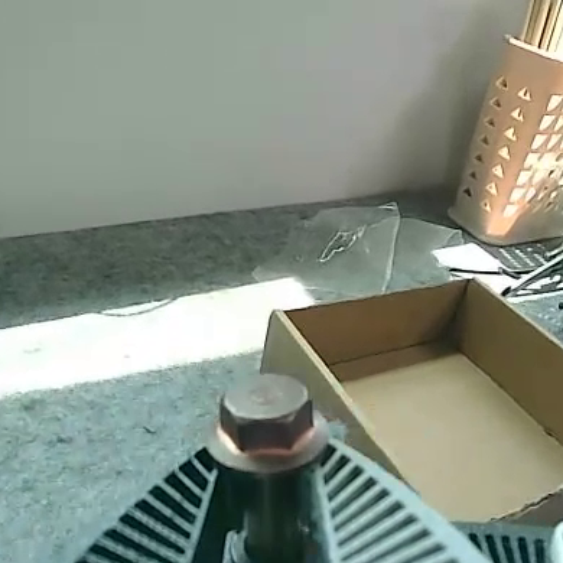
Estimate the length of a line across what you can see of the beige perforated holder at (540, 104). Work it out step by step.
True span: about 15.3 cm
Opposite edges: (498, 242), (562, 61)
Span in the image = sqrt((562 - 498)^2 + (242 - 61)^2) = 192 px
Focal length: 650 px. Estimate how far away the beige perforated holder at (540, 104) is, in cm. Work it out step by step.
Distance = focal length * true span / span in the image = 650 * 15.3 / 192 = 51.8 cm
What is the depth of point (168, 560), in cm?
9.7
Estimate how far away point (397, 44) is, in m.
0.537
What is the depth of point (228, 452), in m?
0.113
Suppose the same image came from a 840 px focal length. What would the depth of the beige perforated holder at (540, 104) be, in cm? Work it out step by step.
Distance = focal length * true span / span in the image = 840 * 15.3 / 192 = 66.9 cm
